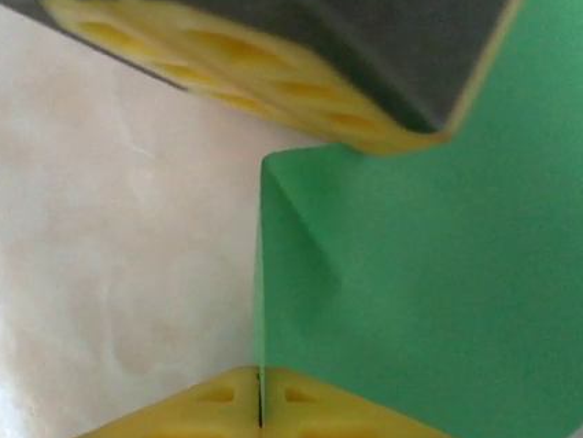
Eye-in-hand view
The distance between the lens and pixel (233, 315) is 0.120 meters.
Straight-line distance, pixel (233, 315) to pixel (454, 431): 0.056 meters.
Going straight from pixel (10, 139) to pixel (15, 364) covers 0.047 meters.
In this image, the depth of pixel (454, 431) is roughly 0.125 meters.
